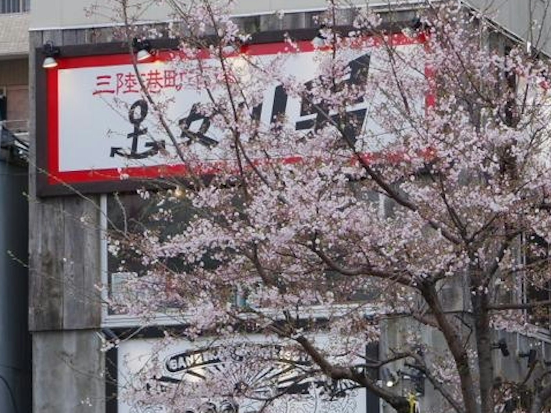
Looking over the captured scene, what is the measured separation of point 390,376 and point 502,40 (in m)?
3.87

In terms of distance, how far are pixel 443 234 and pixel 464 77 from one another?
6.20 feet

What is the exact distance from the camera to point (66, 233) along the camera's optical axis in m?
22.4

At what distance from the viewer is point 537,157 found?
18.6 m

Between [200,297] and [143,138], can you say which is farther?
[143,138]

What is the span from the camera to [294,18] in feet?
71.3

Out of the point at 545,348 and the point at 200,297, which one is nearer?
the point at 200,297

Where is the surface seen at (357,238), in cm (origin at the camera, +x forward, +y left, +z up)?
(1768, -69, -27)

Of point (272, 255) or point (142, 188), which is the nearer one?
point (272, 255)

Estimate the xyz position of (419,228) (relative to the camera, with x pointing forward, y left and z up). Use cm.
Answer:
(1764, -121, -18)

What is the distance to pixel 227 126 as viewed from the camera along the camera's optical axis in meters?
18.0

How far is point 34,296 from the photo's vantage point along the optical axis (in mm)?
22576

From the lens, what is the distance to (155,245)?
19406 millimetres

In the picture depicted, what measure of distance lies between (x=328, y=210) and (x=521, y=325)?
2995mm

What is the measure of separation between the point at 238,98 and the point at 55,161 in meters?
3.12

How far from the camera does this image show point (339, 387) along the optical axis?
19.0 m

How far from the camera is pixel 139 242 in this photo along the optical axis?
67.3 ft

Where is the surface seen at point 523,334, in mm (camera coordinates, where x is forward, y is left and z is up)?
(22623, -2698, -1388)

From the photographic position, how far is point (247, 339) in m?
19.9

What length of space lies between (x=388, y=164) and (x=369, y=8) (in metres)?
2.60

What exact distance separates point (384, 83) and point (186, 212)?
119 inches
